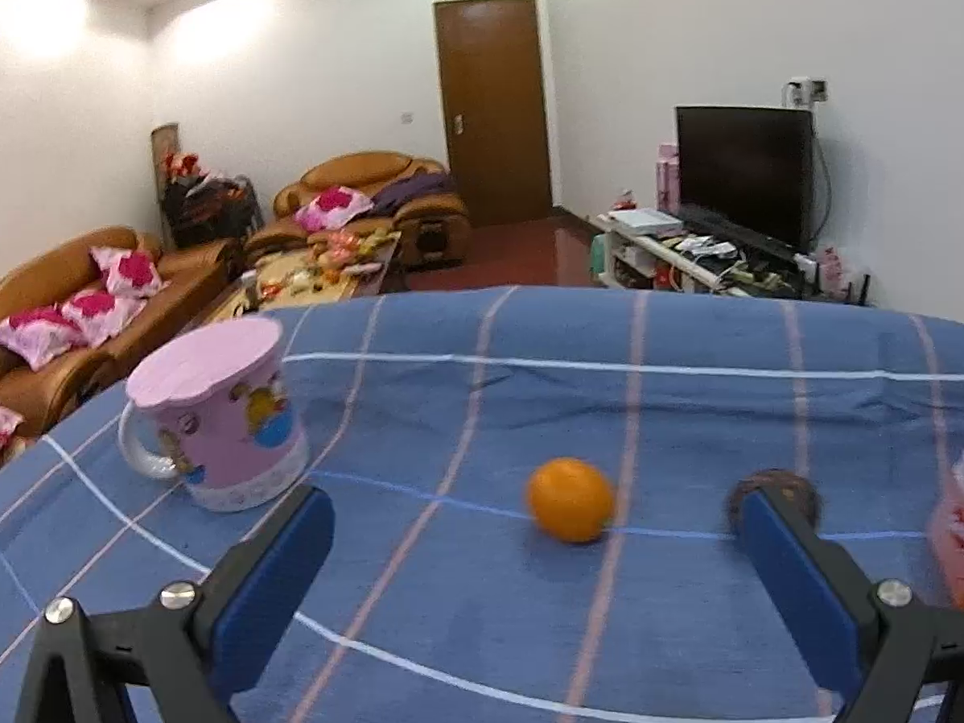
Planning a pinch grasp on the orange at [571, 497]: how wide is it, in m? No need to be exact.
0.04 m wide.
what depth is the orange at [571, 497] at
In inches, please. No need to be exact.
Looks like 8 in.
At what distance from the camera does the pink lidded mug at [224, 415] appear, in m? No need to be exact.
About 0.21 m.
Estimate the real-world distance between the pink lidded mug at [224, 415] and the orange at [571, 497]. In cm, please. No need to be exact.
About 17 cm, straight-line.
